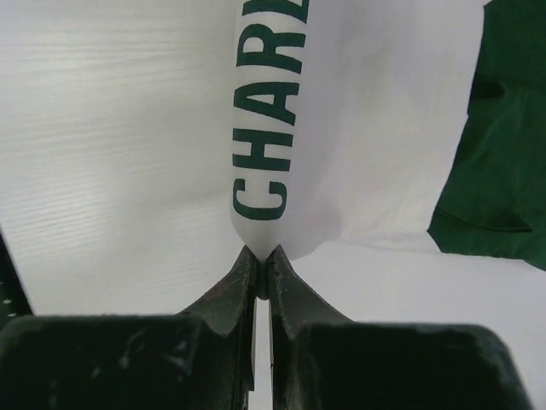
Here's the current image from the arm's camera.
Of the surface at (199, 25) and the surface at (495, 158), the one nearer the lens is the surface at (199, 25).
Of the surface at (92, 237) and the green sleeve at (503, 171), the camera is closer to the surface at (92, 237).
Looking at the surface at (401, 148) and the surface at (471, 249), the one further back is the surface at (471, 249).
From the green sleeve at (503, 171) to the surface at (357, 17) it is 17.1cm.
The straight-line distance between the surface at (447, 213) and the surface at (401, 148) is 7.7cm.
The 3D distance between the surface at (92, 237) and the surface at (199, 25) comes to 14.4cm.
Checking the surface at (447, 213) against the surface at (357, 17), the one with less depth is the surface at (357, 17).
